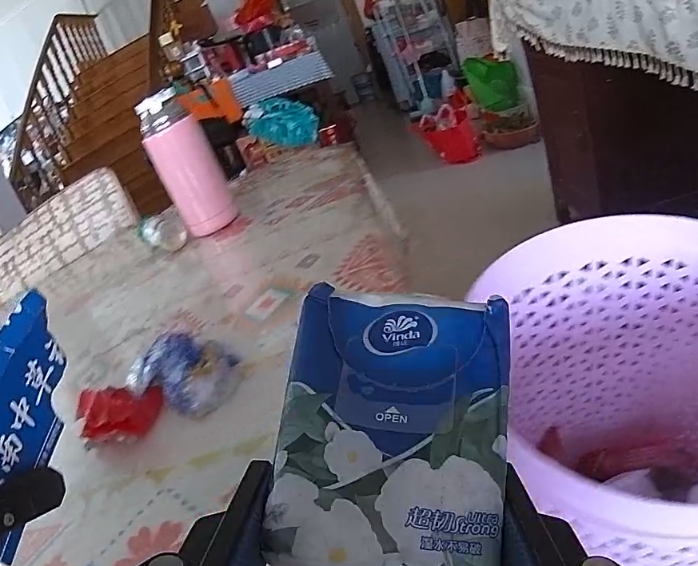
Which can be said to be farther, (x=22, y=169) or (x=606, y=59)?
(x=22, y=169)

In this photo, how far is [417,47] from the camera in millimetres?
3655

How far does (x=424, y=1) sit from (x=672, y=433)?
3.966m

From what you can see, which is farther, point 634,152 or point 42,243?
point 634,152

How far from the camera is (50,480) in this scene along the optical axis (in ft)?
0.547

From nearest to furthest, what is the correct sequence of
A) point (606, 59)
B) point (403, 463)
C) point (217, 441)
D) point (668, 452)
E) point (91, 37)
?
point (403, 463) < point (217, 441) < point (668, 452) < point (606, 59) < point (91, 37)

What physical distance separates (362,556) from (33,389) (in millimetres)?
164

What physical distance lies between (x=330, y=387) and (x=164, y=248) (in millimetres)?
525

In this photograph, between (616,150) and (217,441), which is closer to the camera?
(217,441)

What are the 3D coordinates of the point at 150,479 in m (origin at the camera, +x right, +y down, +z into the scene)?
(-0.120, 0.113, 0.259)

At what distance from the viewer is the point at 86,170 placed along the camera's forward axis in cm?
365.0

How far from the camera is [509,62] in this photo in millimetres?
2785

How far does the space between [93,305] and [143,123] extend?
0.231 metres

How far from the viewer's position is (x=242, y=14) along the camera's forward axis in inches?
114.68

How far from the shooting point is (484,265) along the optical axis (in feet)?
5.626

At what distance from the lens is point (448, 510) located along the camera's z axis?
9.1 cm

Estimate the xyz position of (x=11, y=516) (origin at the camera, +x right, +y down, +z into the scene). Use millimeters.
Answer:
(-131, 82, 138)

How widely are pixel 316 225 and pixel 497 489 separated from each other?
403mm

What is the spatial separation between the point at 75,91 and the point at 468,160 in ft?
12.619

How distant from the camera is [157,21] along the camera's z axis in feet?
10.465

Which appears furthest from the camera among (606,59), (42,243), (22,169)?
(22,169)

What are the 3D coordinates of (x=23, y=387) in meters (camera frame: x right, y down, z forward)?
(-0.137, 0.039, 0.169)

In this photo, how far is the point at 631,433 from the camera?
0.327 metres
